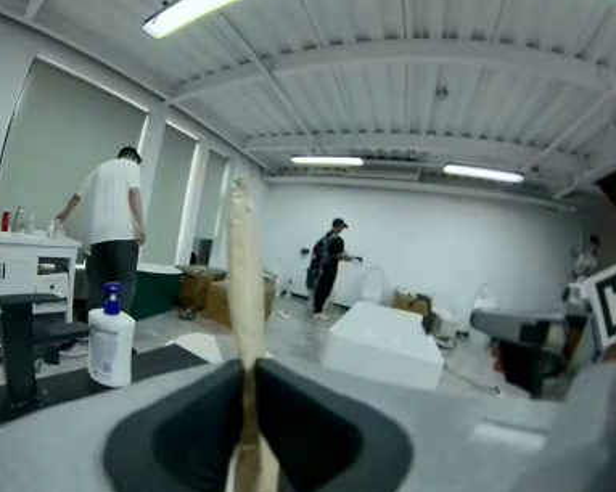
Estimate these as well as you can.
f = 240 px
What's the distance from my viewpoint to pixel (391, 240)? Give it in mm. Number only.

4531

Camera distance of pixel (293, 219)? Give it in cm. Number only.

501

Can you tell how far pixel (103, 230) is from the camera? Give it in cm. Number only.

136

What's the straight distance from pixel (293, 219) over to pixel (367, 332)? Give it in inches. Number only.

140

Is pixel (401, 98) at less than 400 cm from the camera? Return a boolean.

true

